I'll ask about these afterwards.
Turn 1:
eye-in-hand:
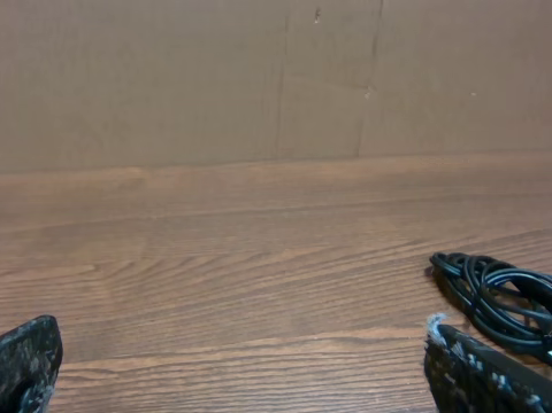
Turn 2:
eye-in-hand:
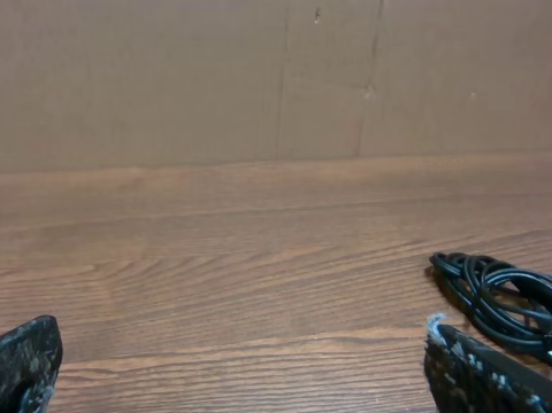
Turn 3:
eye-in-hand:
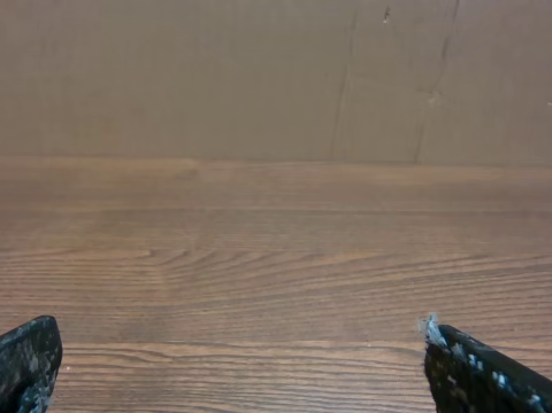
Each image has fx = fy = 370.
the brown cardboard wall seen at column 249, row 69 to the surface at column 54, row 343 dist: 0.53 m.
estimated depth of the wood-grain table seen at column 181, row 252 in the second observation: 0.40 m.
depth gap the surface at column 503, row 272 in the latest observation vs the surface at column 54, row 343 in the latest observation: 0.32 m.
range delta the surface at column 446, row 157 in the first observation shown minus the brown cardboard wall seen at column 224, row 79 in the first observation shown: 0.12 m.
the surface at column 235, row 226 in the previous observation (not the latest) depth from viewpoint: 0.45 m.
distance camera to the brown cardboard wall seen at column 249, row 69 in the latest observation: 0.56 m.
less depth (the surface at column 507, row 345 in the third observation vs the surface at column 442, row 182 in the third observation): The surface at column 507, row 345 in the third observation.
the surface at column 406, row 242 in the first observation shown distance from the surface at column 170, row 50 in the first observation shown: 0.41 m.
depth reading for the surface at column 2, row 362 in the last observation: 0.07 m.
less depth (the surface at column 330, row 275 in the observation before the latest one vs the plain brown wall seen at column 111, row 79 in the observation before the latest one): The surface at column 330, row 275 in the observation before the latest one.
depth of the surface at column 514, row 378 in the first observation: 0.07 m.
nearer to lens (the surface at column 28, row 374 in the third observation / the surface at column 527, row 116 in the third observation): The surface at column 28, row 374 in the third observation.
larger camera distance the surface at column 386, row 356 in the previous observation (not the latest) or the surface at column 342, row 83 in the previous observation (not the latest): The surface at column 342, row 83 in the previous observation (not the latest).
